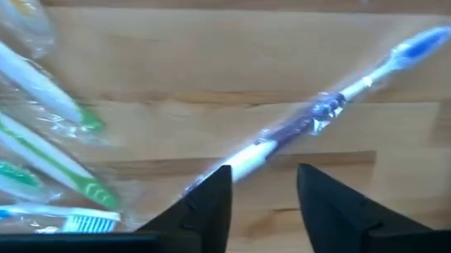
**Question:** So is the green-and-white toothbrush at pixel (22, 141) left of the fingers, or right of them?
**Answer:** Left

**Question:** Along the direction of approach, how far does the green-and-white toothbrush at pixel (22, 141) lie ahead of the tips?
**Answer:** 0.038 m

